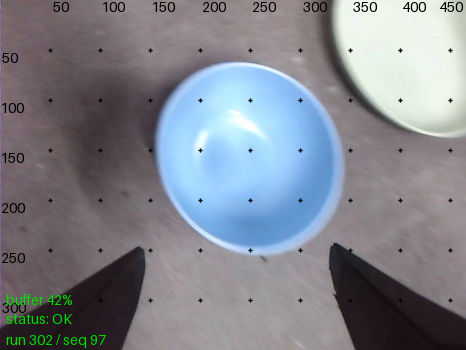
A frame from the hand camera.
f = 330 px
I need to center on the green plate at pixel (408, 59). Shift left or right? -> right
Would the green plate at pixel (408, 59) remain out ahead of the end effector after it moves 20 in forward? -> No.
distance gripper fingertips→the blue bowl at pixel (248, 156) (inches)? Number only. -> 6.6
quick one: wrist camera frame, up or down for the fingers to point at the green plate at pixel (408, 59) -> up
